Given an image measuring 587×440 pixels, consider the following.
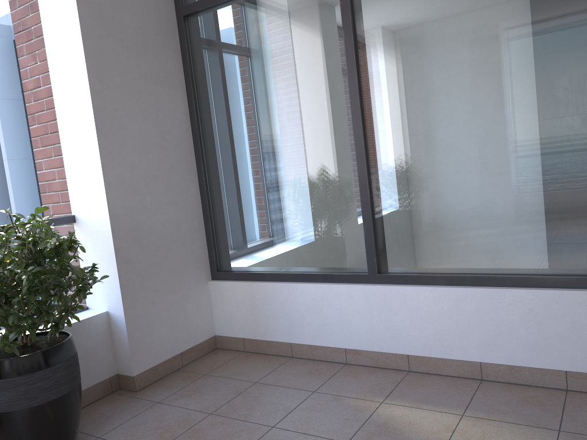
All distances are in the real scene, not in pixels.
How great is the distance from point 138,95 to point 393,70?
158cm

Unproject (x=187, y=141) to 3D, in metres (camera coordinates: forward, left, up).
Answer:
(3.54, 0.74, 0.55)

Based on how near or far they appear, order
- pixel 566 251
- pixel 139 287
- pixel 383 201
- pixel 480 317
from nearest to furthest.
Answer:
pixel 566 251, pixel 480 317, pixel 383 201, pixel 139 287

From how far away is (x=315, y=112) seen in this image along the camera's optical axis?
3.07 metres

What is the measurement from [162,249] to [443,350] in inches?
71.9

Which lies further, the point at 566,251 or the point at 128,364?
the point at 128,364

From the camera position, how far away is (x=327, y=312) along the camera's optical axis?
10.3ft

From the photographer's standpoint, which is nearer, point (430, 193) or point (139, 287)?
point (430, 193)

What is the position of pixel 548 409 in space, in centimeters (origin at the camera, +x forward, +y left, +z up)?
(232, -117, -87)

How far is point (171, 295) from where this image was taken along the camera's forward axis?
335 centimetres

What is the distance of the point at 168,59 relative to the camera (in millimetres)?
3424

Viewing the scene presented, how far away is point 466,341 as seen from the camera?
8.89ft

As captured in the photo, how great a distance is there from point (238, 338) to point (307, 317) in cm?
62

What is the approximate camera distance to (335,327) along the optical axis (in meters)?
3.14

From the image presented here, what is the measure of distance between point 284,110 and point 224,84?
51 centimetres

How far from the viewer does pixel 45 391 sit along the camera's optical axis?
2278 mm

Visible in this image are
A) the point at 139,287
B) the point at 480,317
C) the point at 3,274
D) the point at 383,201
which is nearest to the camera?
the point at 3,274

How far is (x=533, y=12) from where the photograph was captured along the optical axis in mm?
2382

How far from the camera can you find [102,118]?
9.72 ft

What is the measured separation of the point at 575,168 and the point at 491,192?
39 centimetres

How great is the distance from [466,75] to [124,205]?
81.3 inches

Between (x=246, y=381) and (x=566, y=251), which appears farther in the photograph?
(x=246, y=381)

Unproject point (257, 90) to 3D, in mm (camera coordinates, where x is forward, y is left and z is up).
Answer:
(3269, 234, 831)
